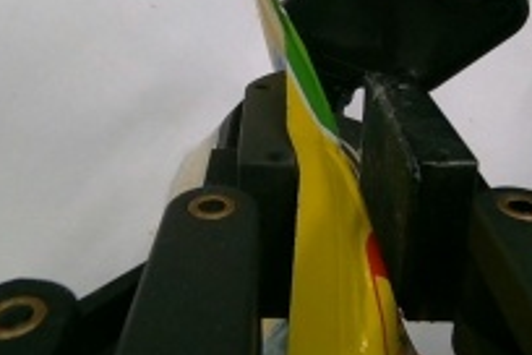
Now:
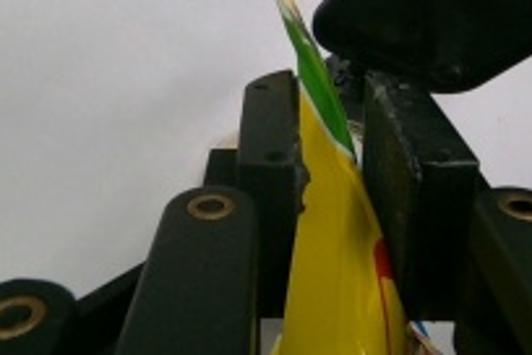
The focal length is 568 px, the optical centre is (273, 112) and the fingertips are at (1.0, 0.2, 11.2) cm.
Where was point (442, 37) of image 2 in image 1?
[399, 41]
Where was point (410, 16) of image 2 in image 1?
[361, 22]
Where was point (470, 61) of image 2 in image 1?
[428, 63]
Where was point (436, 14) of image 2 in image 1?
[386, 18]
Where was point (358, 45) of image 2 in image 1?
[316, 51]
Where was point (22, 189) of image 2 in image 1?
[2, 198]
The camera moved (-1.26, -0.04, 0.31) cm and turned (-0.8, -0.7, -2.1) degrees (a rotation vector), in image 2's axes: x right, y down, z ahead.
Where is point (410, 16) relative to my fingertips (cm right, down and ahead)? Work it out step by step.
Same point in image 1: (361, 22)
Lens distortion: small
Corrected for the turn = (361, 22) rotated by (0.8, 0.7, 2.1) degrees = (372, 17)
Shift in x = 372 - 410 = -38 px
Pixels from centre = 372 - 273 = 99 px
Depth = (focal length * move right - pixels from centre * move ahead) / shift = (568 * (-1.26) - 99 * 0.31) / (-38) = (-715.68 - 30.69) / (-38) = -746.37 / (-38) = 19.6 cm
Right of the camera = (x - centre x) * depth / focal length = (410 - 273) * 19.6 / 568 = 4.7 cm
Down from the camera = (y - centre y) * depth / focal length = (16 - 112) * 19.6 / 568 = -3.3 cm
From the fingertips = (right, down, depth) - fingertips = (4.7, -3.3, 19.6) - (1.0, 0.2, 11.2) = (3.7, -3.5, 8.4) cm
Between the fingers? no
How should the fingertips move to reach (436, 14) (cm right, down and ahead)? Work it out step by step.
Same point in image 1: (386, 18)
Lens distortion: small
Corrected for the turn = (386, 18) rotated by (0.8, 0.7, 2.1) degrees = (397, 14)
Shift in x = 397 - 436 = -39 px
Pixels from centre = 397 - 273 = 124 px
Depth = (focal length * move right - pixels from centre * move ahead) / shift = (568 * (-1.26) - 124 * 0.31) / (-39) = (-715.68 - 38.44) / (-39) = -754.12 / (-39) = 19.3 cm
Right of the camera = (x - centre x) * depth / focal length = (436 - 273) * 19.3 / 568 = 5.5 cm
Down from the camera = (y - centre y) * depth / focal length = (14 - 112) * 19.3 / 568 = -3.3 cm
From the fingertips = (right, down, depth) - fingertips = (5.5, -3.3, 19.3) - (1.0, 0.2, 11.2) = (4.5, -3.5, 8.1) cm
Between the fingers? no
